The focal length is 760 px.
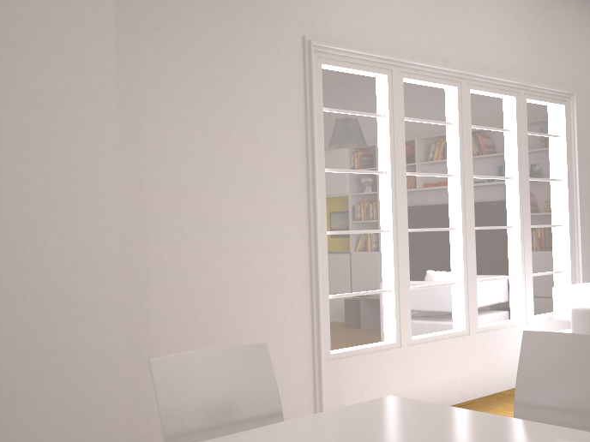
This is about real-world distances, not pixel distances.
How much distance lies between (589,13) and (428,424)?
19.9 feet

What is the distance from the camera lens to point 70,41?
3486 millimetres

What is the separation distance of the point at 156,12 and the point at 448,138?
8.67ft

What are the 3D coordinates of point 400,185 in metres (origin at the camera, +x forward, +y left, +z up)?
(5.32, -0.74, 0.25)

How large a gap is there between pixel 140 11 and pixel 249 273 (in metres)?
1.56

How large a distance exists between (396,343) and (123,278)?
218cm

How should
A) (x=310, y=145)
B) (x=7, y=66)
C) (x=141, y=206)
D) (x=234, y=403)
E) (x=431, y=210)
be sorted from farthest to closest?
(x=431, y=210), (x=310, y=145), (x=141, y=206), (x=7, y=66), (x=234, y=403)

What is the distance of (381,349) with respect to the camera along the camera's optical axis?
5134mm

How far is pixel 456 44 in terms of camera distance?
5.81 meters

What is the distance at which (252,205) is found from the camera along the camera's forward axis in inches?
174

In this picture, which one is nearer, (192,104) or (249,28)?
(192,104)

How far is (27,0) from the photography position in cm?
335

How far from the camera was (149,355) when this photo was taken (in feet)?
12.9

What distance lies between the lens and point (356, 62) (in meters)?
5.05

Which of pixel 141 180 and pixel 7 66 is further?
pixel 141 180

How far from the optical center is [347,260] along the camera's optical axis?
5008mm

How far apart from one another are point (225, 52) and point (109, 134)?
1.02 meters

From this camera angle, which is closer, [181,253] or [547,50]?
[181,253]

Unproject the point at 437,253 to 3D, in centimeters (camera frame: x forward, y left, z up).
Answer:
(565, -105, -24)

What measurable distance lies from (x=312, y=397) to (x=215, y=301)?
963 mm

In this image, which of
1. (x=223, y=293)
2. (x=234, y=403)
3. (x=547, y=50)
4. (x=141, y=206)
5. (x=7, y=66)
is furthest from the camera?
(x=547, y=50)

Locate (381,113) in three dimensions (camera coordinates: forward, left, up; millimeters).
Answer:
(5278, -594, 743)

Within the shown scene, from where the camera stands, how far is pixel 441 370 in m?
5.55
